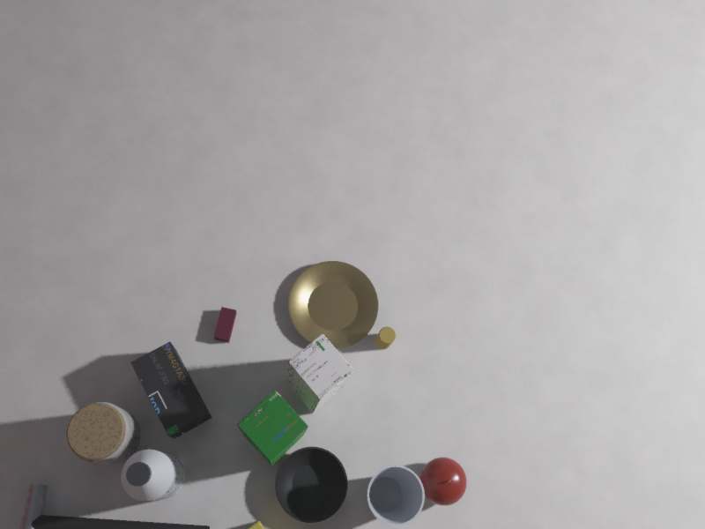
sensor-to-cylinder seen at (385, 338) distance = 115 centimetres
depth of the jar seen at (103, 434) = 99 centimetres
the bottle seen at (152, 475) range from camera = 92 centimetres
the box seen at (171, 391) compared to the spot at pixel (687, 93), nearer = The box seen at (171, 391)
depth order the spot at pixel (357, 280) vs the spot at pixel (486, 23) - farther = The spot at pixel (486, 23)
